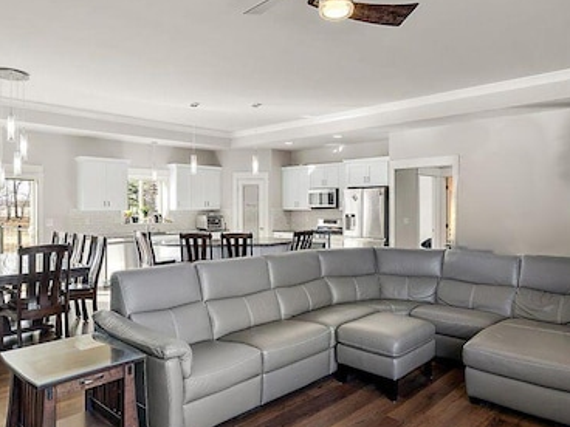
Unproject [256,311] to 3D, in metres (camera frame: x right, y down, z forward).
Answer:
(-0.23, 0.78, 3.65)

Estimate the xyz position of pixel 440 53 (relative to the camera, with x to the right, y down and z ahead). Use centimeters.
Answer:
(145, -149, 421)

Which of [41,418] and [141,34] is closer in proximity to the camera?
[41,418]

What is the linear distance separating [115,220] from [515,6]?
7.10 metres

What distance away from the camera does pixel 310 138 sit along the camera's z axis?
7.72m

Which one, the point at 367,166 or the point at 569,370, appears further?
the point at 367,166

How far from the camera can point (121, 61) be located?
4.50 m

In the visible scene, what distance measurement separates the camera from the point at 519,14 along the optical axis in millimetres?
3348

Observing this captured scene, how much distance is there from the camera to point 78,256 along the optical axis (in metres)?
5.58

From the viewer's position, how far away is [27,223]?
7.29 meters

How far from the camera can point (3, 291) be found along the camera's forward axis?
188 inches

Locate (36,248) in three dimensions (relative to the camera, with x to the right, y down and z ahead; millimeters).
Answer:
(-2237, 313, 4179)

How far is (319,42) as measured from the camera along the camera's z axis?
4001 millimetres

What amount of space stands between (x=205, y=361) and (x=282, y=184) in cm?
715

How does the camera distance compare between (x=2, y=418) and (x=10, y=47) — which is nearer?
(x=2, y=418)

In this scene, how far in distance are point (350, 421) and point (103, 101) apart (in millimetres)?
5261

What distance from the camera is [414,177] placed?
743cm

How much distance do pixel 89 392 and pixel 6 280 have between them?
6.15 ft

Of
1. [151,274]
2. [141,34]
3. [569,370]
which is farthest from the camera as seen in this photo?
[141,34]

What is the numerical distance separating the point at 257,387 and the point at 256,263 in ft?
3.76

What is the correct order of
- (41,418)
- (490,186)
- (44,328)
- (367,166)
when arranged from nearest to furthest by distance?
(41,418), (44,328), (490,186), (367,166)

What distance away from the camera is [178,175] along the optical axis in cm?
892

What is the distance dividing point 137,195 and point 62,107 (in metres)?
2.61
